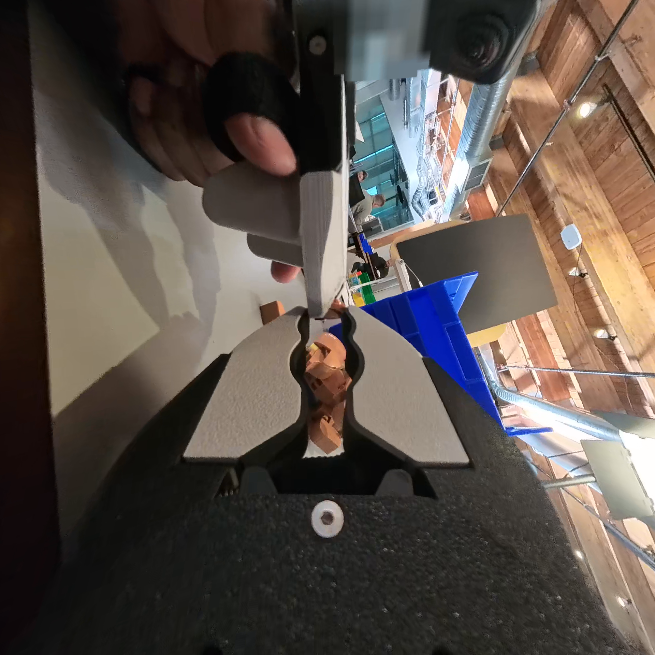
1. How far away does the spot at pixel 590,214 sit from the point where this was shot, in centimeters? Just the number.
297.1
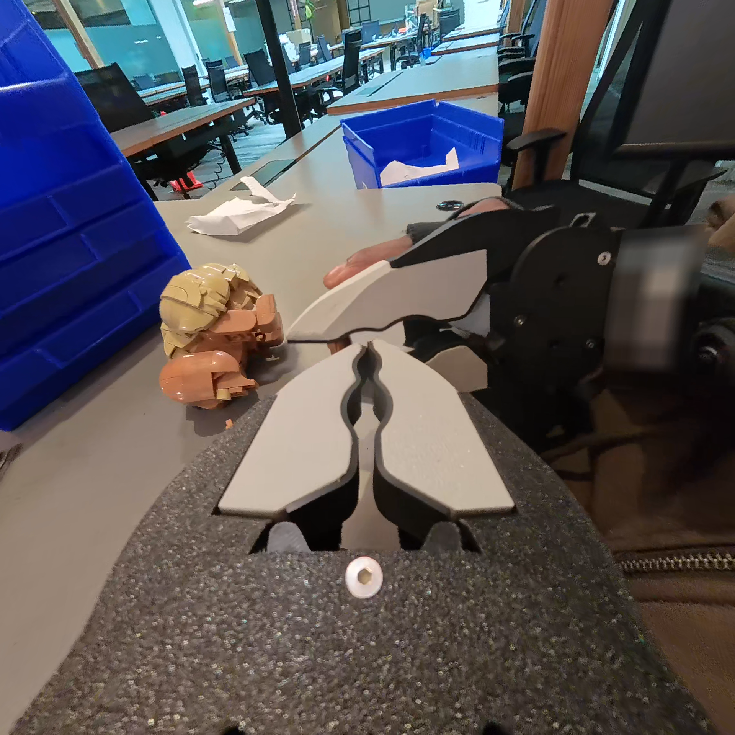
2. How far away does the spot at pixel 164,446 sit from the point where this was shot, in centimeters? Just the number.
21.2
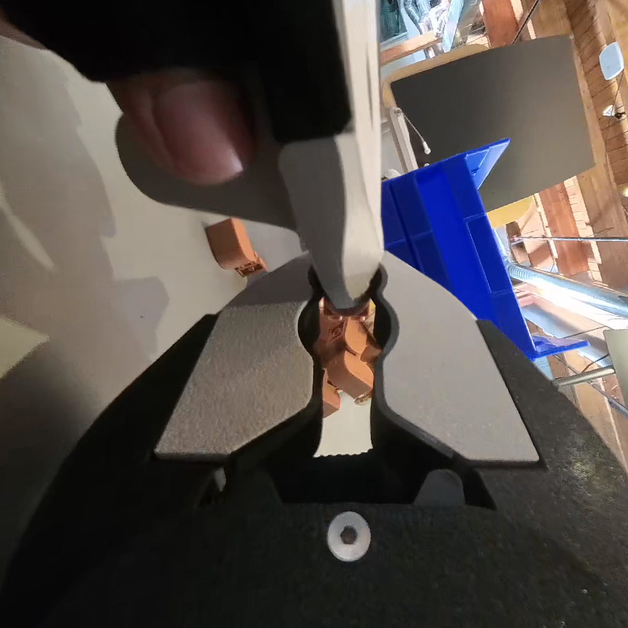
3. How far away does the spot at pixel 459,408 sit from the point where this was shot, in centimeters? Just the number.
7.2
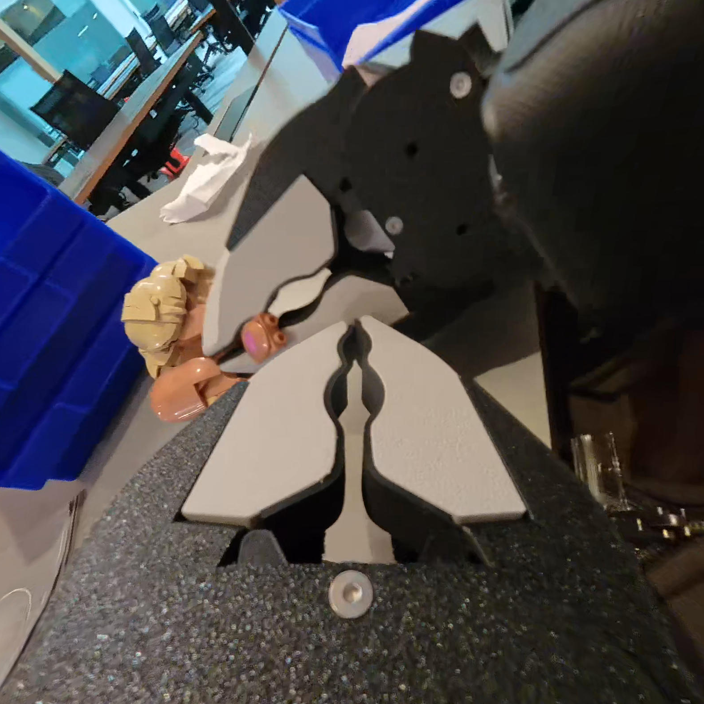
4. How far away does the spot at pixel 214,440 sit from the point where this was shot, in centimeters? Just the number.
7.8
